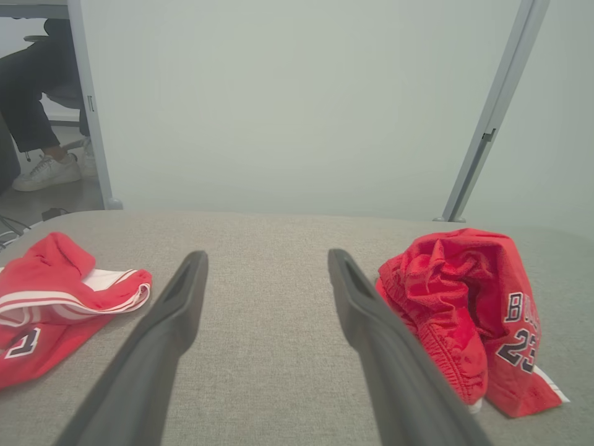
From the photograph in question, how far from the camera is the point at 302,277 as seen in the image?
377 mm

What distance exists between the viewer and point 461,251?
0.29 m

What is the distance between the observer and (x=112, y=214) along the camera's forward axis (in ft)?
1.67

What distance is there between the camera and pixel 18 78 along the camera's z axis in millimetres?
1196

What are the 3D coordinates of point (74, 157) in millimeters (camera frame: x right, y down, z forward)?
(-1176, -351, 1525)

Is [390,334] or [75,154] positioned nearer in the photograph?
[390,334]

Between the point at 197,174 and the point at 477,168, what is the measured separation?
2.560 ft

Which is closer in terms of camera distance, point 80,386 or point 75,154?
point 80,386

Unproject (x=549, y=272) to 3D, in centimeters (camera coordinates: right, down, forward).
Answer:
(37.5, 7.4, 46.7)

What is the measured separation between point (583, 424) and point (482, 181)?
2.544 feet

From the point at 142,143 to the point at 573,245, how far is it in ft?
3.13

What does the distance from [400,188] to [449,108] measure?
0.753ft

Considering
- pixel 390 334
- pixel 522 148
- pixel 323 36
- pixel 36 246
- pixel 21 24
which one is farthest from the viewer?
pixel 21 24

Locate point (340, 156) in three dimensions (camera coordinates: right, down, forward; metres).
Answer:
(0.114, -0.175, 0.832)

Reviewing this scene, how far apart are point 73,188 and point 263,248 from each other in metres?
1.54

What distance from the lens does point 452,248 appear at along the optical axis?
0.30 metres

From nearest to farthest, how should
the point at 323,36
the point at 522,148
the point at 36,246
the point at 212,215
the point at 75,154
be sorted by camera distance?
the point at 36,246 < the point at 212,215 < the point at 323,36 < the point at 522,148 < the point at 75,154

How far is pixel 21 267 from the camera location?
239mm

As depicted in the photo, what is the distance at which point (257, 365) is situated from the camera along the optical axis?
0.26 metres

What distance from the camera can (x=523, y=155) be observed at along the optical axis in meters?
0.89

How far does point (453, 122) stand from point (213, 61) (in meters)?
0.62

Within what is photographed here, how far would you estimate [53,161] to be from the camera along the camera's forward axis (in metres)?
1.41

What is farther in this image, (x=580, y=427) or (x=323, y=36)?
(x=323, y=36)
